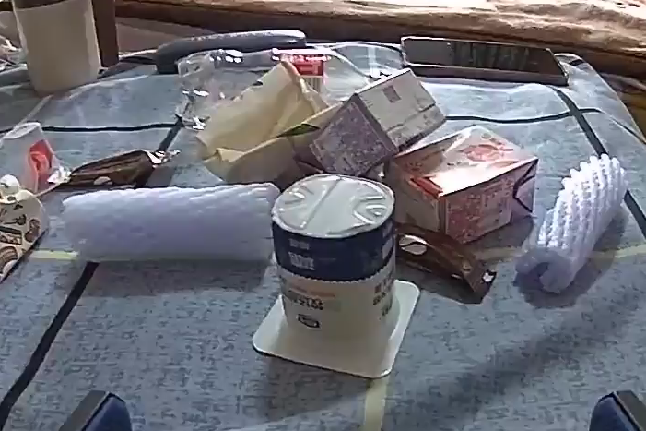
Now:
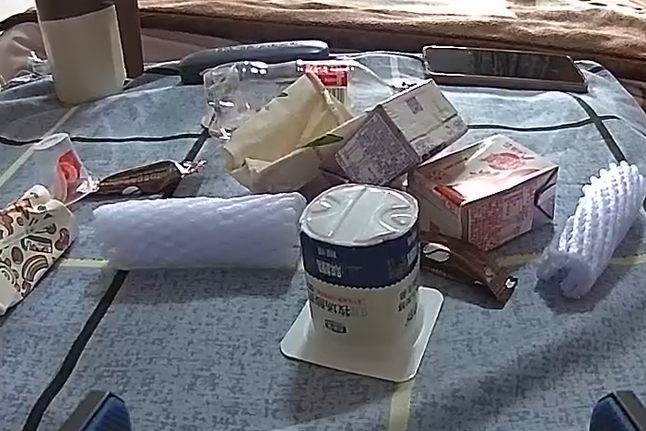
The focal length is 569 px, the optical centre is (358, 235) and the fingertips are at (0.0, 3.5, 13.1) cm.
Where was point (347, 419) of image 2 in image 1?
[320, 416]
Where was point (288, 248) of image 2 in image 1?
[261, 240]
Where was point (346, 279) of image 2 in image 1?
[319, 272]
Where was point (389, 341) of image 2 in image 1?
[363, 336]
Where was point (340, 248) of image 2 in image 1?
[313, 240]
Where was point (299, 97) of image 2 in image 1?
[274, 86]
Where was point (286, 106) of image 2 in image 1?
[260, 95]
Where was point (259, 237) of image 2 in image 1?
[231, 228]
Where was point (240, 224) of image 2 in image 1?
[212, 215]
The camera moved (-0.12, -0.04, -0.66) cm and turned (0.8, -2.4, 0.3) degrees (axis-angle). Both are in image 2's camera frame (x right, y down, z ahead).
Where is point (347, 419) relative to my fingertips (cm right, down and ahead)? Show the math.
Same point in image 1: (320, 416)
Lens distortion: small
Corrected for the turn = (320, 416) rotated by (-0.8, 2.4, -0.3) degrees = (345, 425)
Parallax in y = 425 - 419 = 6 px, too small to triangulate
Depth ~ 19.4 cm
Right of the camera ~ -0.4 cm
Down from the camera ~ 6.5 cm
From the fingertips = (right, down, depth) - fingertips = (-0.4, 6.5, 19.4) - (0.0, 3.5, 13.1) = (-0.4, 3.0, 6.3) cm
Would the fingertips close on that exact spot? no
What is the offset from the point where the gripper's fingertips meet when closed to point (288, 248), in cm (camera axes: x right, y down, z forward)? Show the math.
Same point in image 1: (261, 240)
Lens distortion: small
Corrected for the turn = (261, 240) rotated by (-0.8, 2.4, -0.3) degrees = (285, 248)
Parallax in x = 285 - 288 = -3 px, too small to triangulate
Depth ~ 28.1 cm
Right of the camera = (x - centre x) * depth / focal length = (288 - 358) * 28.1 / 569 = -3.5 cm
Down from the camera = (y - centre y) * depth / focal length = (248 - 235) * 28.1 / 569 = 0.6 cm
From the fingertips = (right, down, depth) - fingertips = (-3.5, 0.6, 28.1) - (0.0, 3.5, 13.1) = (-3.5, -2.9, 15.0) cm
Would the fingertips close on that exact spot? no
